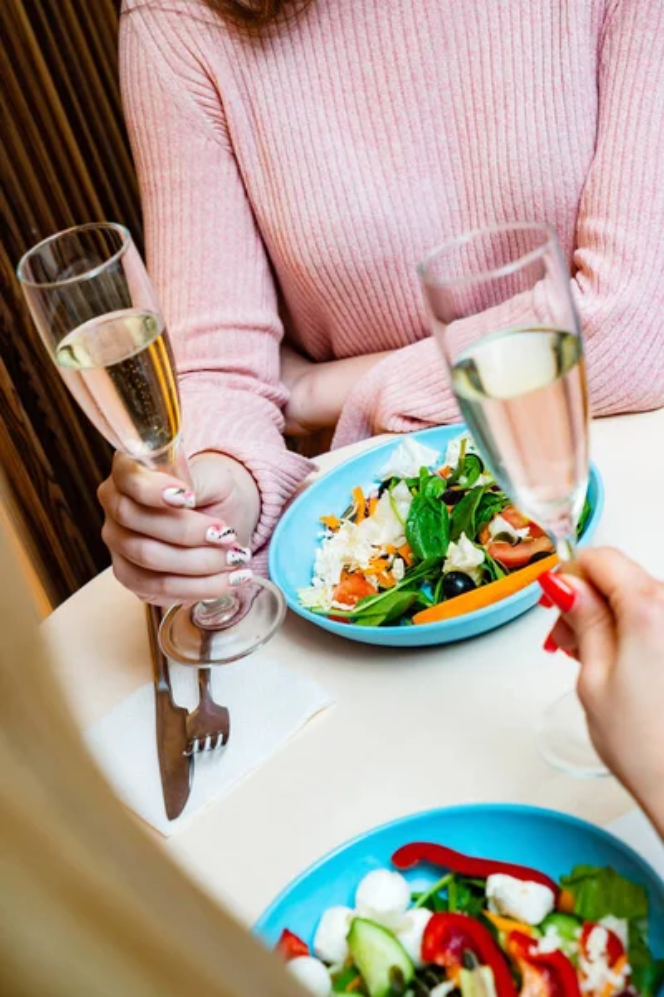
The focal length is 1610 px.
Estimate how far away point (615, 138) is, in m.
1.152
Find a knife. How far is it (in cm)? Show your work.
Pixel: (168, 728)
Edge pixels: (153, 607), (180, 813)
Apparent span = sqrt((180 - 153)**2 + (813 - 607)**2) = 208 px
True span ~ 11.6 cm
Distance from the camera = focal length * true span / apparent span = 1610 * 11.6 / 208 = 89.8 cm
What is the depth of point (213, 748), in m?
0.893
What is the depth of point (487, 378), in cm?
74.4
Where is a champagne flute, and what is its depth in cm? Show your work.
Pixel: (520, 397)
Edge pixels: (490, 228), (585, 771)
Apparent span = sqrt((585 - 490)**2 + (771 - 228)**2) = 551 px
True span ~ 25.6 cm
Distance from the camera = focal length * true span / apparent span = 1610 * 25.6 / 551 = 74.8 cm
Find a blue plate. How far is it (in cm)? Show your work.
Pixel: (336, 499)
Edge pixels: (276, 532), (585, 542)
Apparent span = sqrt((585 - 276)**2 + (542 - 532)**2) = 309 px
True span ~ 20.0 cm
Distance from the camera = focal length * true span / apparent span = 1610 * 20.0 / 309 = 104.2 cm
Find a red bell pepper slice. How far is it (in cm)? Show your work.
Pixel: (465, 864)
Edge pixels: (395, 851), (556, 883)
Apparent span = sqrt((556 - 395)**2 + (883 - 851)**2) = 164 px
True span ~ 7.8 cm
Distance from the camera = focal length * true span / apparent span = 1610 * 7.8 / 164 = 76.6 cm
